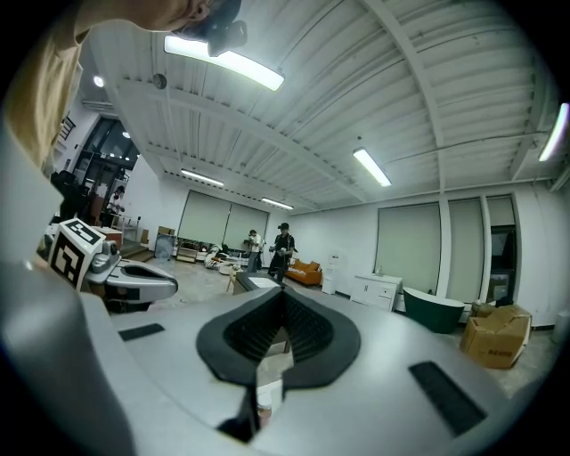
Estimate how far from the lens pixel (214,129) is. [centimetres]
~187.5 centimetres
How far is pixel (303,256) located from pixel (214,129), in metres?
~4.712 metres
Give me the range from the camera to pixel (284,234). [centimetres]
~282.9 centimetres
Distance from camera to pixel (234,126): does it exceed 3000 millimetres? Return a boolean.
False
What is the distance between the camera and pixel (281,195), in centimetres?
~418.2 centimetres
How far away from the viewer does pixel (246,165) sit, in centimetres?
~296.4 centimetres
